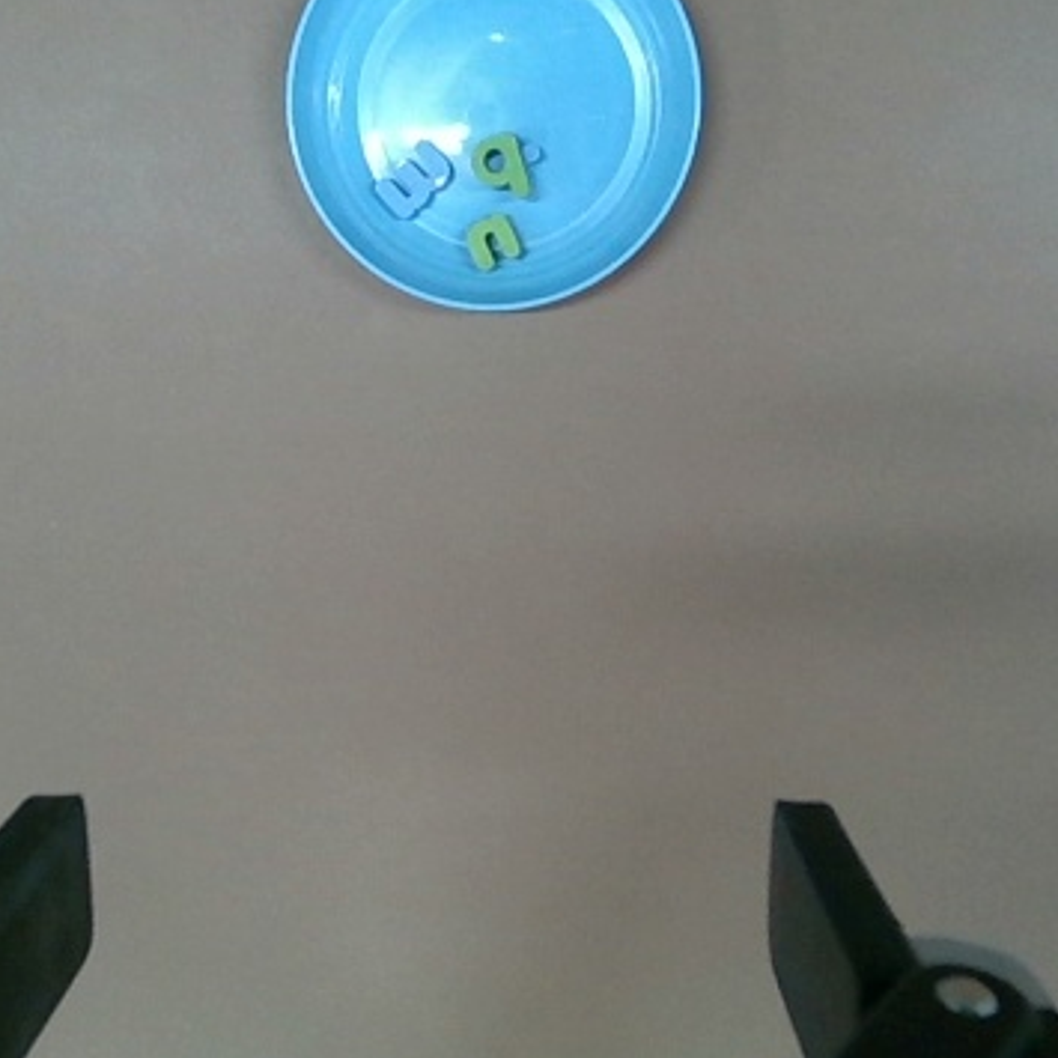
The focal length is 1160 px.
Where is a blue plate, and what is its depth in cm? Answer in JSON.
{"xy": [496, 28], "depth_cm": 56.5}
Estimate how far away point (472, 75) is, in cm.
56.9
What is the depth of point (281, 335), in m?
0.600
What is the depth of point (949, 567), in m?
0.598
